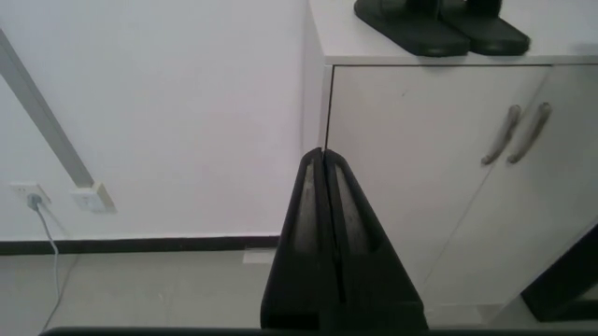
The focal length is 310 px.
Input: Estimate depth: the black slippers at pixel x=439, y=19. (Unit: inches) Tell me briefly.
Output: In camera coordinates, the black slippers at pixel x=439, y=19 has a depth of 15.4 in.
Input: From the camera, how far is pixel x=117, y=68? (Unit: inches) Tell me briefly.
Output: Measured from the camera, pixel x=117, y=68 is 24.7 in away.
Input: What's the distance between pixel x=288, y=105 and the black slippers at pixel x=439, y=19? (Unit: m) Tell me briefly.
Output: A string stretched from pixel x=288, y=105 to the black slippers at pixel x=439, y=19 would measure 0.369 m.
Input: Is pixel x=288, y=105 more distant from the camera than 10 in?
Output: Yes.
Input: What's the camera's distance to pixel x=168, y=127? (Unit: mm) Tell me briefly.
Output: The camera sees pixel x=168, y=127 at a depth of 720 mm.
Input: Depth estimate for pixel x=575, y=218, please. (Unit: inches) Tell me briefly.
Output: Pixel x=575, y=218 appears at a camera distance of 22.4 in.
